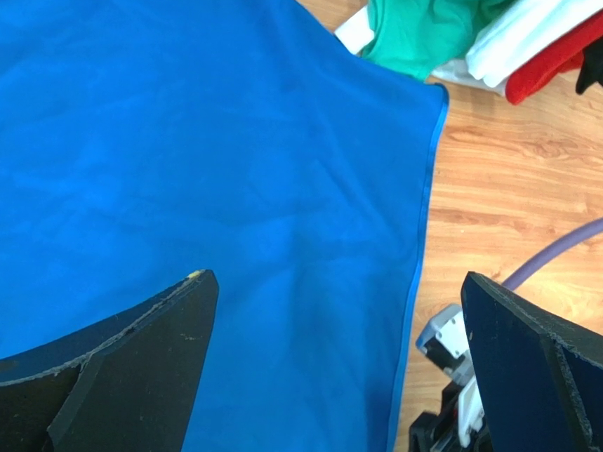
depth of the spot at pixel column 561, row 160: 0.534 m
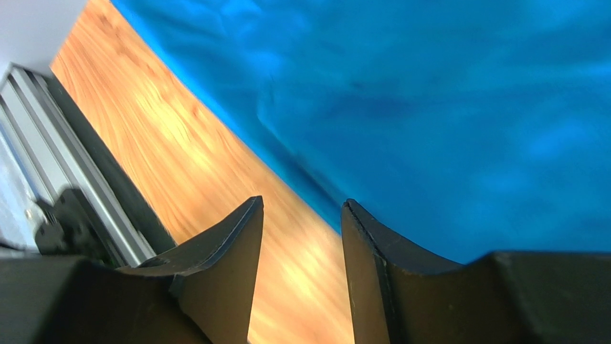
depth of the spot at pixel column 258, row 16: 0.234 m
